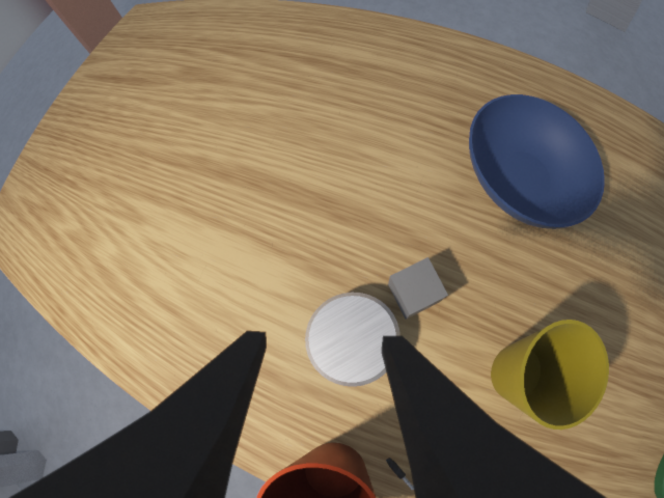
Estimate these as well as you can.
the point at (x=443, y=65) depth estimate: 42.4 cm
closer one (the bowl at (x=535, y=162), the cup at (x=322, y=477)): the cup
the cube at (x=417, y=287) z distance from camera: 30.2 cm
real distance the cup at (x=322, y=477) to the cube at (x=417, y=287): 20.6 cm
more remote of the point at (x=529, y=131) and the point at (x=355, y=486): the point at (x=529, y=131)
